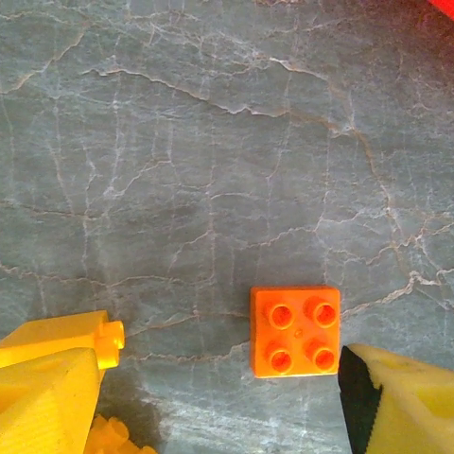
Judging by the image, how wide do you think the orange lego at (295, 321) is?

1.3 in

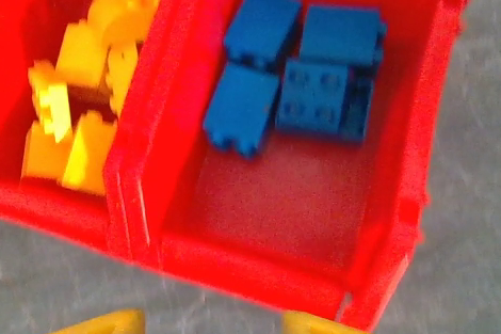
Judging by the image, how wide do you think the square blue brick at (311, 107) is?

1.3 in

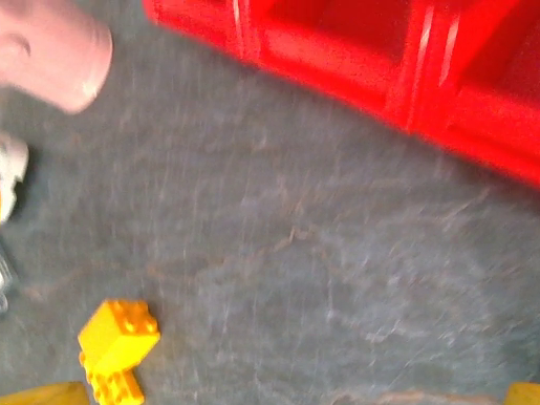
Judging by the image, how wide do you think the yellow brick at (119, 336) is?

2.0 in

